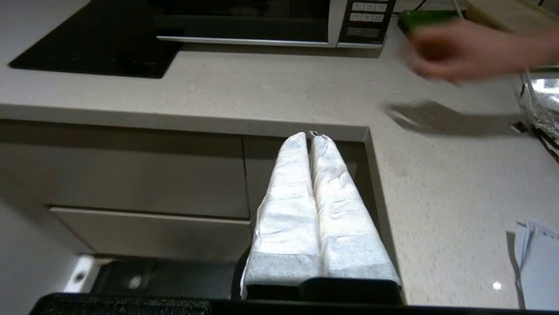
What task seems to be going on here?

A person seems to be placing or picking up a green object on the counter, but the robot's own task isn't clear.

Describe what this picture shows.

Two white-wrapped gripper fingers point towards a pale speckled kitchen countertop with a microwave and a flat black panel on it, while a blurred hand reaches in from the right near a green object.

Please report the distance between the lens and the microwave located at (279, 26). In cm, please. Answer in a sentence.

I'd say 56.9 cm.

